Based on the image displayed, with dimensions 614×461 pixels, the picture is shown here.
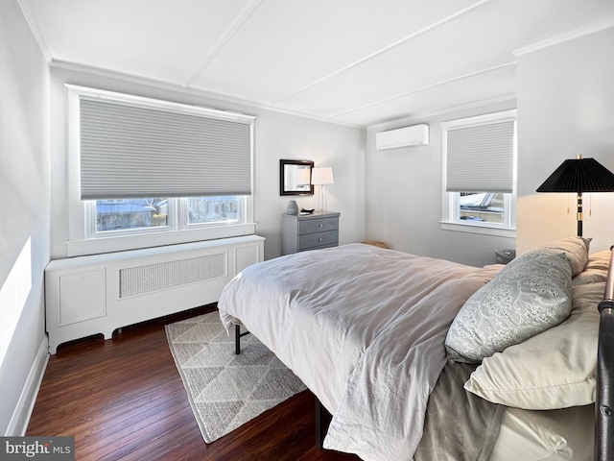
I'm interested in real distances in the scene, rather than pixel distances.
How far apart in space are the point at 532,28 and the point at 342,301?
2.28 metres

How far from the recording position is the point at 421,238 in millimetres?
4406

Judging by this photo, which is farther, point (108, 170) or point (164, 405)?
point (108, 170)

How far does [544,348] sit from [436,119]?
12.8 ft

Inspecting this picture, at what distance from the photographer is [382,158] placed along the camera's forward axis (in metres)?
4.86

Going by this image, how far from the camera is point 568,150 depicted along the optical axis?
2.20m

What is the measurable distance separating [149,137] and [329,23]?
2127 mm

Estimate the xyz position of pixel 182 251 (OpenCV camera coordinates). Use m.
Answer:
(-1.29, 0.21, 3.11)

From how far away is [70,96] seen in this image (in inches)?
106

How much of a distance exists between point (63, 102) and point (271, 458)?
3250 mm

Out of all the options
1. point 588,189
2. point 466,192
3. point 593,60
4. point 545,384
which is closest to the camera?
point 545,384

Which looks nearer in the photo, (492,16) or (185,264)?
(492,16)

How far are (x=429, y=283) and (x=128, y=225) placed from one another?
2966 mm

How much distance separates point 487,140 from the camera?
3.62 meters

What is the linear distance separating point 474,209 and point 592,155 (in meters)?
1.86

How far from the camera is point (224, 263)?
3.41 metres

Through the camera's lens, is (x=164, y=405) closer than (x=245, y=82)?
Yes

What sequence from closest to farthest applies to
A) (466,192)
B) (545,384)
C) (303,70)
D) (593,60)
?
(545,384) → (593,60) → (303,70) → (466,192)

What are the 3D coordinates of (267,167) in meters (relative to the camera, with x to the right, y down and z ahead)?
(-0.54, -0.85, 4.03)

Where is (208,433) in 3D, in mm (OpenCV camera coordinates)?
(-544, 1122, 1651)

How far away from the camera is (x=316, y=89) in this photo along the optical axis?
10.9ft

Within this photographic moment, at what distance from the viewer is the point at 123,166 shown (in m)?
2.96

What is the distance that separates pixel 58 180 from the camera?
8.79 ft
